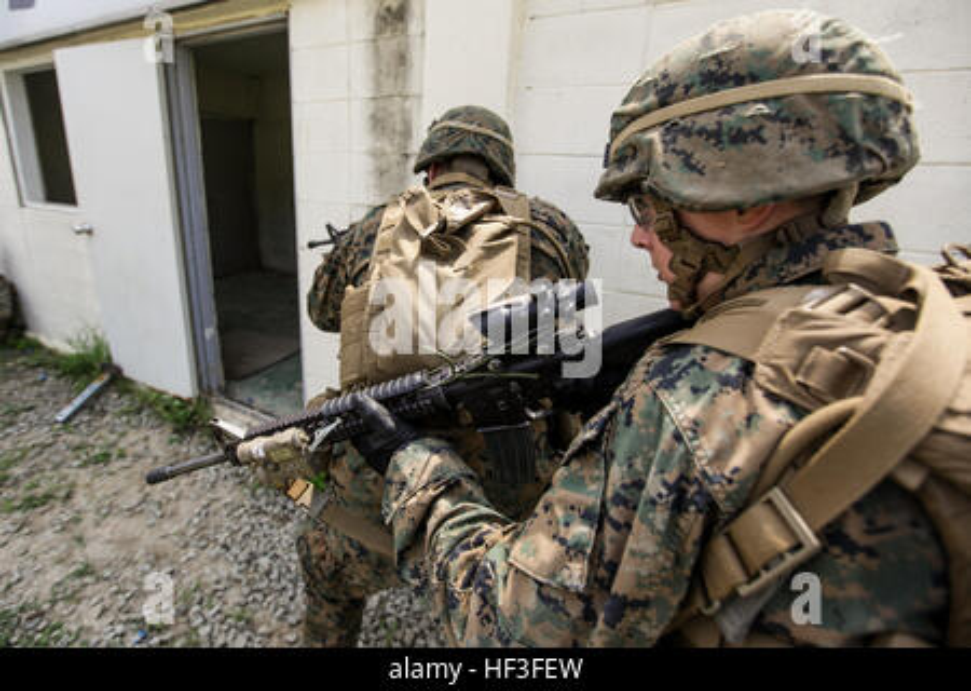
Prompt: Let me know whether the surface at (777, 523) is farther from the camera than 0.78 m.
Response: No.

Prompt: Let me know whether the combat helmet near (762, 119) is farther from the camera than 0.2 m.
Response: Yes.

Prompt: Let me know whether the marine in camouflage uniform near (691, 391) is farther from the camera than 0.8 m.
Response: No.

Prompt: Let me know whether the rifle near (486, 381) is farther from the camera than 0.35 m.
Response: Yes.

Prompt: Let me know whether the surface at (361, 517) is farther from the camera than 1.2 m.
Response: No.

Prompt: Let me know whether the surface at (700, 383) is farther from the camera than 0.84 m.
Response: No.

